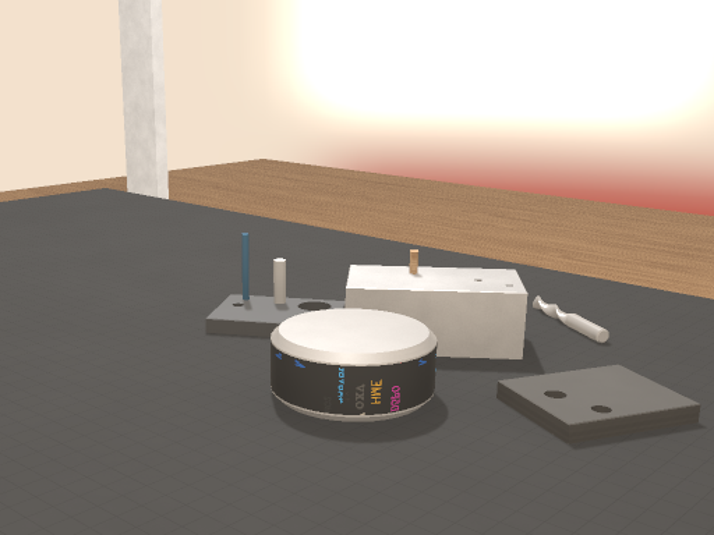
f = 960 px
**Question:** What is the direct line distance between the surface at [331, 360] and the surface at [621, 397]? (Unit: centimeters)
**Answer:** around 14.5 cm

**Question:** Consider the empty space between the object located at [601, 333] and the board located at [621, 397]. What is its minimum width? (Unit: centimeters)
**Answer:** around 6.6 cm

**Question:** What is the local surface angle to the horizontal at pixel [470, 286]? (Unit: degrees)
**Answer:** around 2 deg

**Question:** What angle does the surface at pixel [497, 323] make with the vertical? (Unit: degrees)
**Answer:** around 0 deg

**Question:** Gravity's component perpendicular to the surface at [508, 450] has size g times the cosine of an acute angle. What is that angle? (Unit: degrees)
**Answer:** around 0 deg

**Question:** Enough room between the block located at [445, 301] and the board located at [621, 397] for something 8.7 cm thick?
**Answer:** nope

